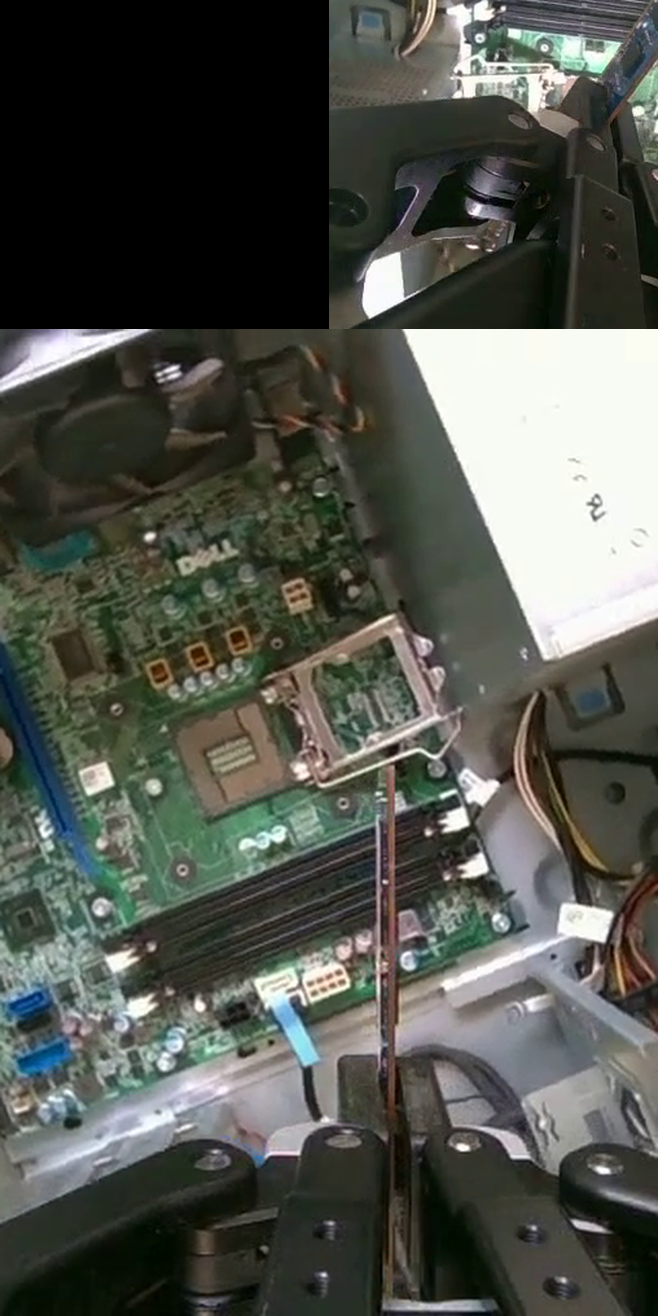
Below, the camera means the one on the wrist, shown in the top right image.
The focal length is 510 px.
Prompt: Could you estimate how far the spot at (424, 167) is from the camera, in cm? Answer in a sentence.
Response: The spot at (424, 167) appears at a camera distance of 9.4 centimeters.

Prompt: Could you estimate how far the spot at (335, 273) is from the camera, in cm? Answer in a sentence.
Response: The spot at (335, 273) appears at a camera distance of 7.2 centimeters.

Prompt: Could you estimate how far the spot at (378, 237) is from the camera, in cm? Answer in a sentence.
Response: The spot at (378, 237) appears at a camera distance of 7.3 centimeters.

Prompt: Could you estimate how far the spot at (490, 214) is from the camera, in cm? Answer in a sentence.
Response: The spot at (490, 214) appears at a camera distance of 11.1 centimeters.

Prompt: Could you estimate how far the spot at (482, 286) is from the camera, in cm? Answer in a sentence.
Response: The spot at (482, 286) appears at a camera distance of 7.6 centimeters.

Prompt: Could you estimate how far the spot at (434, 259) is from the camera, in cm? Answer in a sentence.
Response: The spot at (434, 259) appears at a camera distance of 36.7 centimeters.

